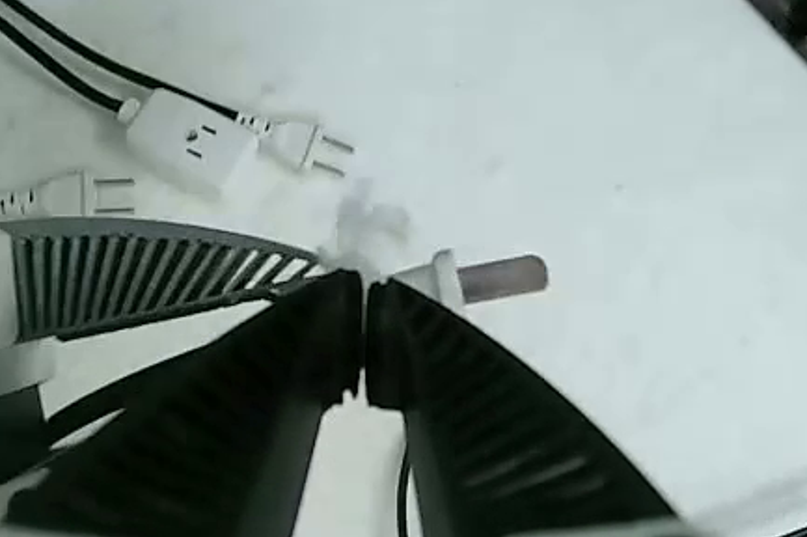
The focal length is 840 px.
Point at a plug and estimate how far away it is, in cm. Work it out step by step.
Pixel: (194, 146)
Endpoints: (121, 110), (239, 169)
Size in pixels = √((239 − 121)² + (169 − 110)²) = 132 px
True size ≈ 5.6 cm
Distance = focal length × true size ÷ size in pixels = 840 × 5.6 ÷ 132 = 35.6 cm
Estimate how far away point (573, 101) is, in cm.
41.8
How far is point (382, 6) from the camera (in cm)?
41.0
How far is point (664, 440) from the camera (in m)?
0.374
